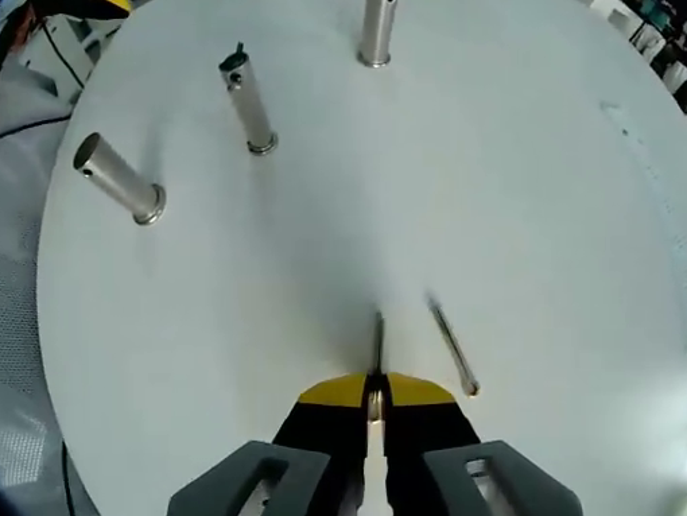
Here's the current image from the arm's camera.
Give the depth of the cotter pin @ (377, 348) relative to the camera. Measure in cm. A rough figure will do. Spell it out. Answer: thirteen centimetres
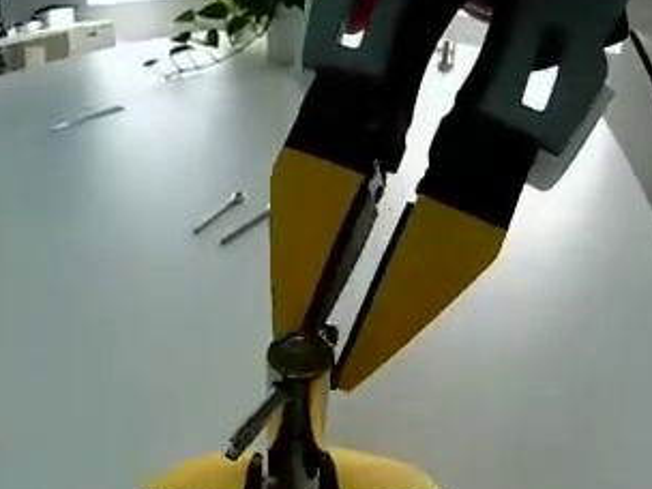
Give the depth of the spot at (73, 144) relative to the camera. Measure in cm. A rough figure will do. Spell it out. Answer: thirty-seven centimetres
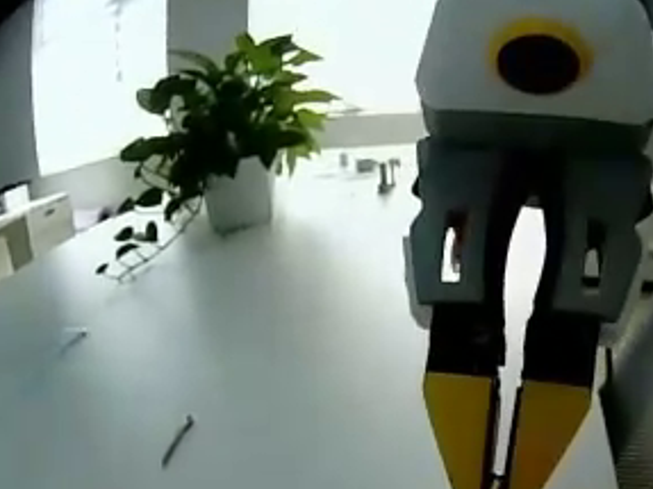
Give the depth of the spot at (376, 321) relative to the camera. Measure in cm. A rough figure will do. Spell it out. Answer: forty-six centimetres
